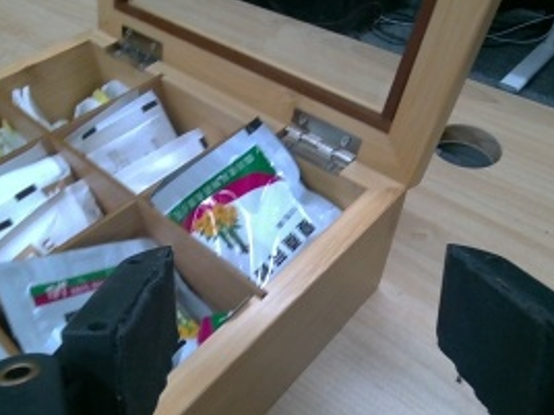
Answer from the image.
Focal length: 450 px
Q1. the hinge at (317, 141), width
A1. About 0.019 meters.

